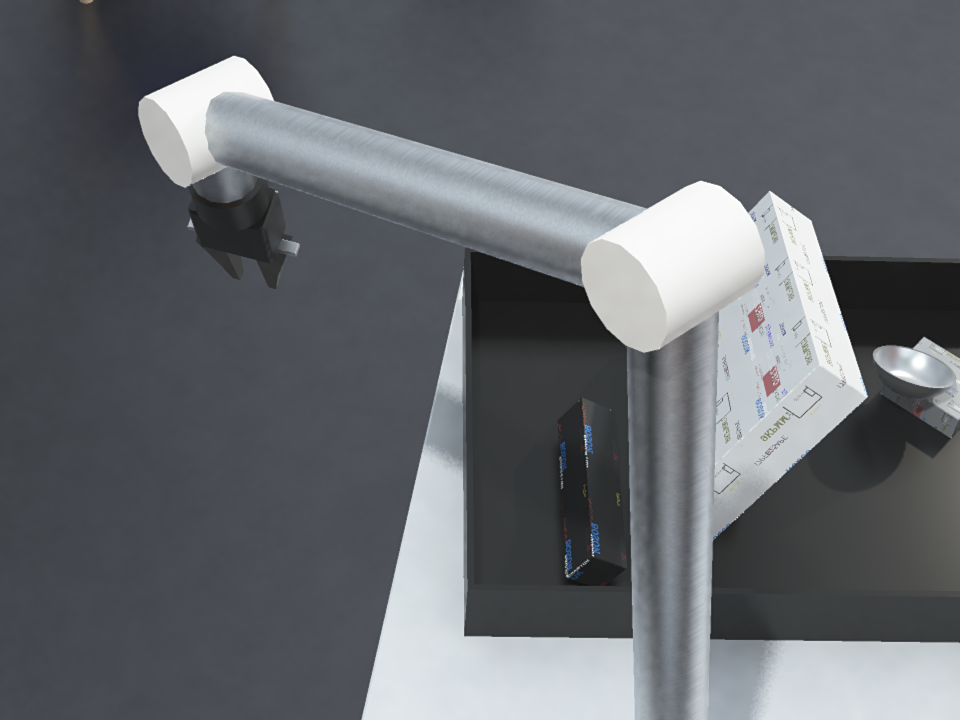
At what distance from the camera does pixel 569,210 appear? approximately 2.9 ft
The box seen at 591,494 closer than 2.5 ft to the lens? no
Which is nearer to the camera, would you say: pixel 639,64 or pixel 591,482? pixel 591,482
